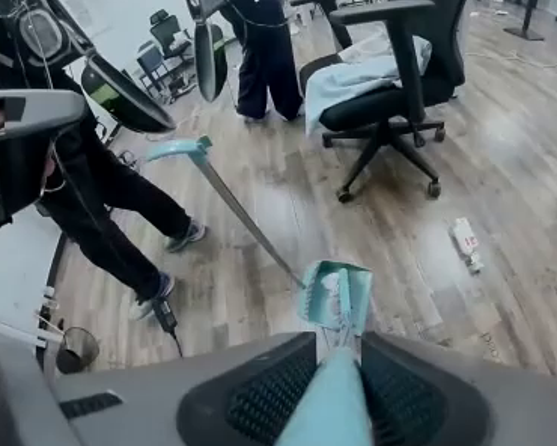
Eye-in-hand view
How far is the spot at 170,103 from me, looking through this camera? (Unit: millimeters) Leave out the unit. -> 2940
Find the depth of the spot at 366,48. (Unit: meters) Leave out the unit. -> 0.639
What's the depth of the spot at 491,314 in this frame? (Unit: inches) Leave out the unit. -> 20.3
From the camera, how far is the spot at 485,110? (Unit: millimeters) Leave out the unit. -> 912
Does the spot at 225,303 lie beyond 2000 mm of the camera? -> no
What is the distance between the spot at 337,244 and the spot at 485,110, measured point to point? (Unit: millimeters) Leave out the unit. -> 1239
